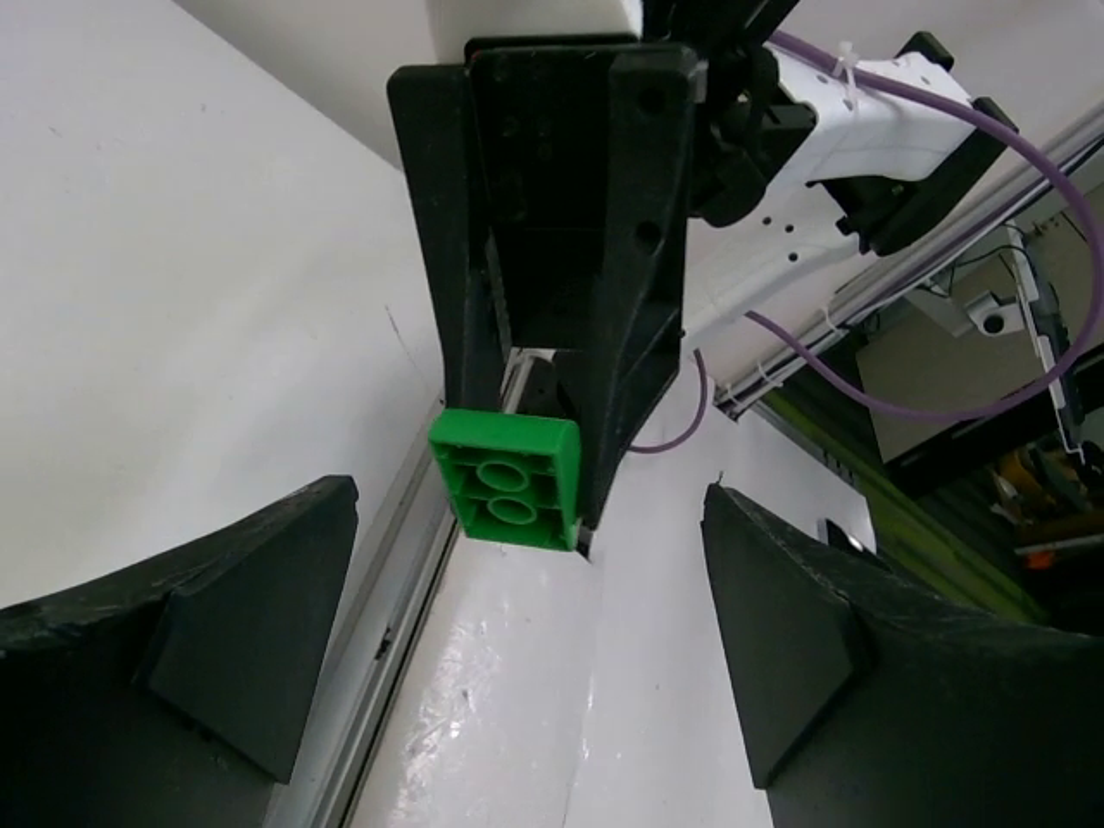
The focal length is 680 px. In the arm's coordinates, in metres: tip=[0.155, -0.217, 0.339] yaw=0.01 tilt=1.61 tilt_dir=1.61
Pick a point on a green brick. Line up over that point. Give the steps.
Green brick: at (508, 464)
Where the gripper would land: (183, 799)
Error right in the picture ≈ 0.005 m
Error up in the picture ≈ 0.021 m
Picture right, in the arm's axes = (cos(yaw), sin(yaw)) = (cos(0.01), sin(0.01)) = (1.000, 0.010)
Picture up, in the arm's axes = (-sin(yaw), cos(yaw)) = (-0.010, 1.000)
Move = error right × picture right + error up × picture up = 0.005 × (1.000, 0.010) + 0.021 × (-0.010, 1.000) = (0.005, 0.021) m
Target = tip + move = (0.155, -0.217) + (0.005, 0.021) = (0.160, -0.196) m
Distance to move = √(0.005² + 0.021²) = 0.022 m
Lined up before moving (within 0.02 m)? 0.022 ≥ 0.02, so no
